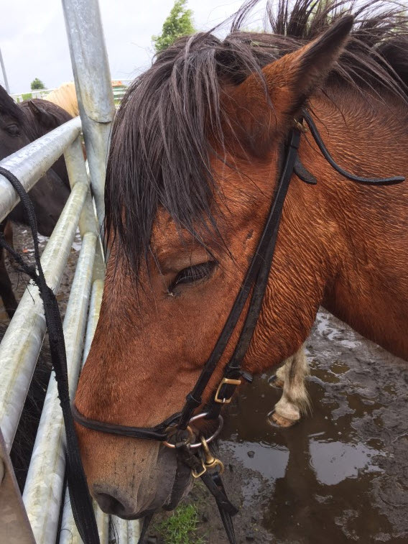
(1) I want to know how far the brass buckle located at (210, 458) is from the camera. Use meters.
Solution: Roughly 0.635 meters.
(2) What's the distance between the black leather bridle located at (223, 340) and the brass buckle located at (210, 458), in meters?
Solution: Roughly 0.164 meters.
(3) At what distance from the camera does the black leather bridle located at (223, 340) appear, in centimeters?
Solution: Roughly 58.3 centimeters.
